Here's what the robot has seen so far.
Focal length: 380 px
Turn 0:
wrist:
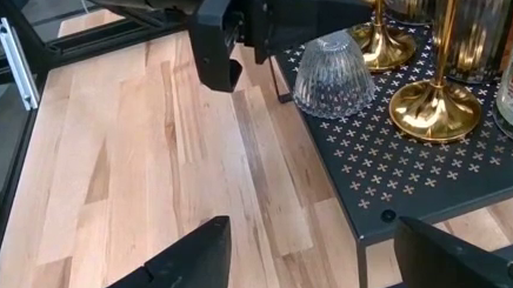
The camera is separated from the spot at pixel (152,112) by 0.59 metres.
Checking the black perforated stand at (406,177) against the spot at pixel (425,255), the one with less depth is the spot at pixel (425,255).
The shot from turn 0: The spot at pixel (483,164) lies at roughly 0.25 metres from the camera.
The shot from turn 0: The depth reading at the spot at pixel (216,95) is 0.59 metres.
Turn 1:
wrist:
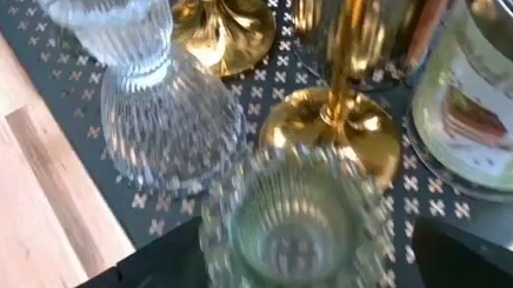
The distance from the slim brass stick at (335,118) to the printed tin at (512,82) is 0.07 metres.
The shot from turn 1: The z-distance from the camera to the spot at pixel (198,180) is 0.18 metres.
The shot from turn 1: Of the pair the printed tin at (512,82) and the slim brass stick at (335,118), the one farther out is the slim brass stick.
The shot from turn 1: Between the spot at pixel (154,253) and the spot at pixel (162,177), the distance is 0.10 metres.
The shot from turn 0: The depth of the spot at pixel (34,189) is 0.53 metres.
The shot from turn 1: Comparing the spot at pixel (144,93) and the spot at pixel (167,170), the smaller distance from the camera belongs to the spot at pixel (144,93).
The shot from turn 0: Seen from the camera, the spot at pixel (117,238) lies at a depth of 0.45 metres.
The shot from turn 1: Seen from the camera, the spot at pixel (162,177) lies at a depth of 0.18 metres.
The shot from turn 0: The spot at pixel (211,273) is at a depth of 0.08 metres.
